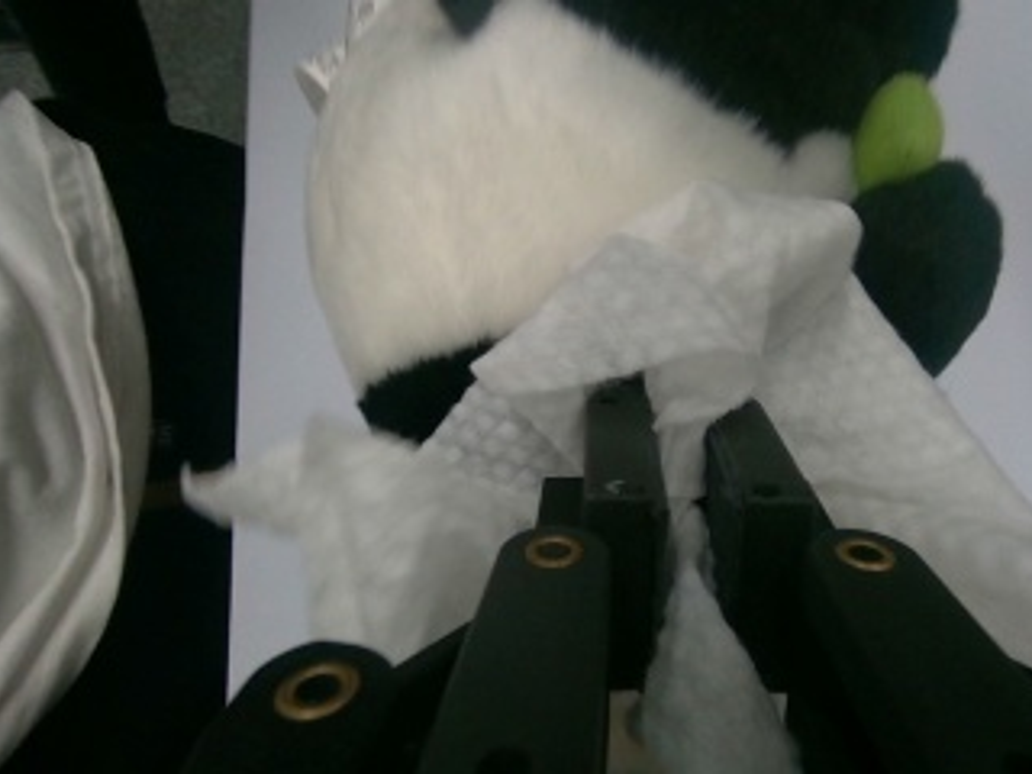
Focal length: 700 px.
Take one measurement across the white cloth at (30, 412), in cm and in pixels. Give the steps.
Actual span ~ 24.8 cm
Edge pixels: (30, 108), (30, 727)
Span in pixels = 727 - 108 = 619 px
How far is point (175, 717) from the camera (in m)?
0.277
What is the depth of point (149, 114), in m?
0.472
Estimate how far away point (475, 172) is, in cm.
10.9
